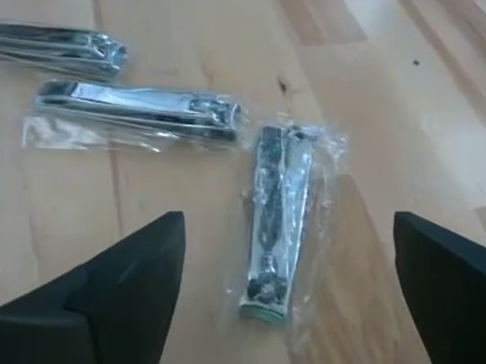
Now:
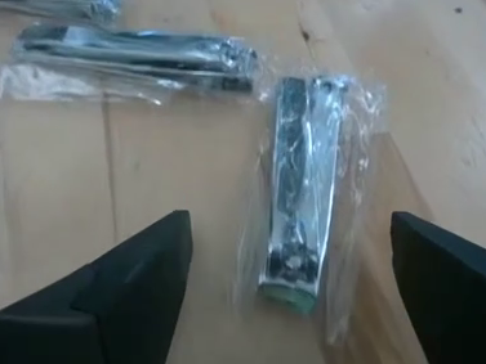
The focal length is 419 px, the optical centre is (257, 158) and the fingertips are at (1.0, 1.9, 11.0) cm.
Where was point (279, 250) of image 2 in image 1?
[256, 278]
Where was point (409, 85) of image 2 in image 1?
[369, 132]
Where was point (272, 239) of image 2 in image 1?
[251, 269]
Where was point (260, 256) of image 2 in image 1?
[240, 283]
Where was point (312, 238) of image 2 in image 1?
[282, 268]
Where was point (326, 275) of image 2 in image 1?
[294, 298]
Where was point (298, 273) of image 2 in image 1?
[271, 296]
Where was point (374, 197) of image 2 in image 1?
[335, 232]
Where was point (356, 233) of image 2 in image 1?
[319, 263]
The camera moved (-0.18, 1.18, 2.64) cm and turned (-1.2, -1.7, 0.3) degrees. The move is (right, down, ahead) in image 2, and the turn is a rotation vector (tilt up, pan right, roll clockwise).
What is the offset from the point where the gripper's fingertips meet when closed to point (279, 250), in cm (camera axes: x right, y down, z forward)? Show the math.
In image 1: (256, 278)
Lens distortion: small
Corrected for the turn = (256, 278) rotated by (1.2, 1.7, -0.3) degrees = (269, 269)
Parallax in y = 269 - 250 = 19 px
Pixels from centre = 269 - 158 = 111 px
Depth = (focal length * move down - pixels from centre * move ahead) / parallax = (419 * 1.18 - 111 * 2.64) / 19 = (494.42 - 293.04) / 19 = 201.38 / 19 = 10.6 cm
Right of the camera = (x - centre x) * depth / focal length = (279 - 257) * 10.6 / 419 = 0.6 cm
Down from the camera = (y - centre y) * depth / focal length = (250 - 158) * 10.6 / 419 = 2.3 cm
From the fingertips = (right, down, depth) - fingertips = (0.6, 2.3, 10.6) - (1.0, 1.9, 11.0) = (-0.4, 0.4, -0.4) cm
Would closing now pinch that exact spot? yes
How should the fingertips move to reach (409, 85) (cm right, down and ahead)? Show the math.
In image 1: (369, 132)
Lens distortion: small
Corrected for the turn = (369, 132) rotated by (1.2, 1.7, -0.3) degrees = (382, 122)
Parallax in y = 122 - 85 = 37 px
Pixels from centre = 122 - 158 = -36 px
Depth = (focal length * move down - pixels from centre * move ahead) / parallax = (419 * 1.18 - (-36) * 2.64) / 37 = (494.42 - (-95.04)) / 37 = 589.46 / 37 = 15.9 cm
Right of the camera = (x - centre x) * depth / focal length = (409 - 257) * 15.9 / 419 = 5.8 cm
Down from the camera = (y - centre y) * depth / focal length = (85 - 158) * 15.9 / 419 = -2.8 cm
From the fingertips = (right, down, depth) - fingertips = (5.8, -2.8, 15.9) - (1.0, 1.9, 11.0) = (4.8, -4.7, 4.9) cm
Would closing now pinch that exact spot? no
